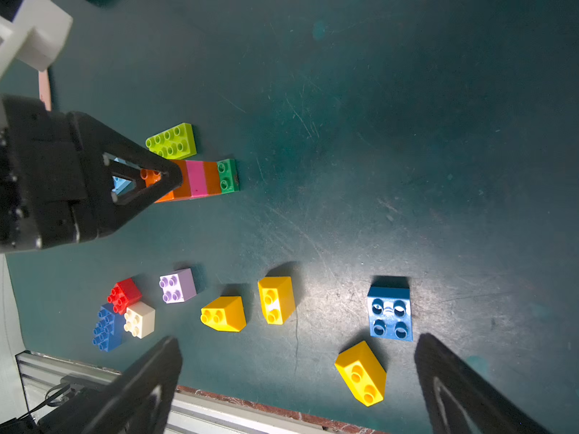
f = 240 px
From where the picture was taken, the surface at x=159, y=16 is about 0.279 meters away.
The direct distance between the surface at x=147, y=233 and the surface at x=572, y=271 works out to 0.414 meters.
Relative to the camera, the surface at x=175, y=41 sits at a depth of 0.273 meters.
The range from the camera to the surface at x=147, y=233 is 0.330 meters.
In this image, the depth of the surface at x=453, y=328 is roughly 0.189 meters.
